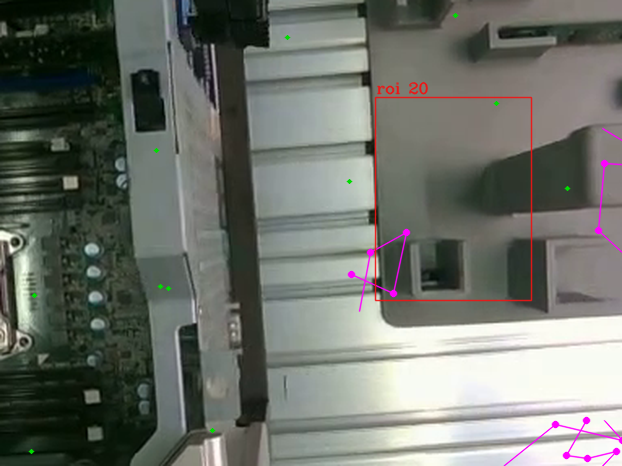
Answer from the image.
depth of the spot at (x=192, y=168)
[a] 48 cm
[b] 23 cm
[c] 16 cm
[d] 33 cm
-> b
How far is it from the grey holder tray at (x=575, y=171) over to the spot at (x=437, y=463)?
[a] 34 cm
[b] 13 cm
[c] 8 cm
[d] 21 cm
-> d
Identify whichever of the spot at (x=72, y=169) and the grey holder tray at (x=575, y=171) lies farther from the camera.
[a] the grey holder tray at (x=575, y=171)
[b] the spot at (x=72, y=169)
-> b
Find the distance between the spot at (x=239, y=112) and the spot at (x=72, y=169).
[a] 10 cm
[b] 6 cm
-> a
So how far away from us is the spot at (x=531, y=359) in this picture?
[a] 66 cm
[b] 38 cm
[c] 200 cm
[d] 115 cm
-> b
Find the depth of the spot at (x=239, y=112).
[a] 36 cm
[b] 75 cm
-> a
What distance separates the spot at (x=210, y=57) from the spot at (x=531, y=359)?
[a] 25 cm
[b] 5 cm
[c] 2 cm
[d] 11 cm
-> a
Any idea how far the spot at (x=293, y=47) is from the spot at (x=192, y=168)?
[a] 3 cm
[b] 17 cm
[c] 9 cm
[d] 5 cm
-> b
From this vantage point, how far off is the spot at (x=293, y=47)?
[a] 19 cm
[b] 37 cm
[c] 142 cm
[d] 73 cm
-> b
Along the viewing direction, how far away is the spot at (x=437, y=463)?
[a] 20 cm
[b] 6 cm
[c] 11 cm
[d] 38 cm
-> d
